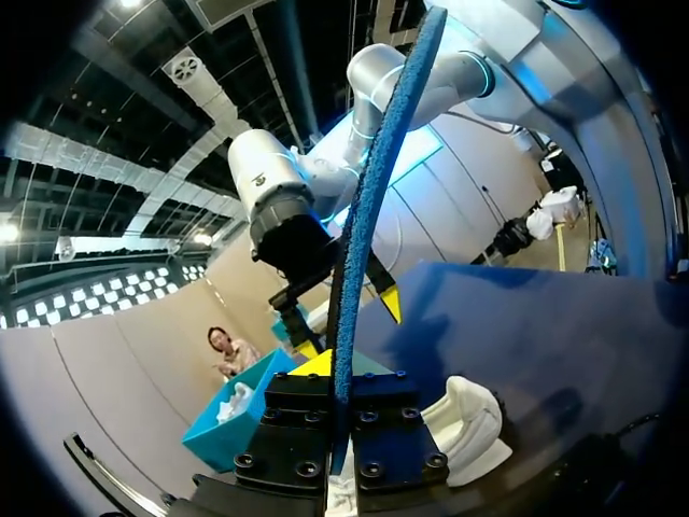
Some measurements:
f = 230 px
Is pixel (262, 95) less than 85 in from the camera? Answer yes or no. no
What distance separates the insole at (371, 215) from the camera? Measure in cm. 6.4 cm
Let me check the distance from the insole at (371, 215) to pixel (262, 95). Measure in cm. 538.4 cm
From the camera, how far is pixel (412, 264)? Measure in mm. 2206 mm
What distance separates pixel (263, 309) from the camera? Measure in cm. 252.5 cm
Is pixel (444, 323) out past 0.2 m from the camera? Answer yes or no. yes
